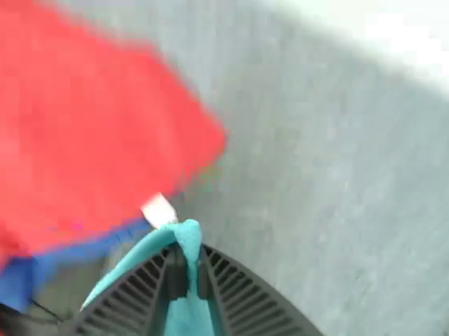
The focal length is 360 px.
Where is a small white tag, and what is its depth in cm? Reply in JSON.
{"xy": [161, 210], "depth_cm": 22.2}
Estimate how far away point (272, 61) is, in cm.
23.7
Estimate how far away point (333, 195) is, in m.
0.255
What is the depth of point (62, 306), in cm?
21.4
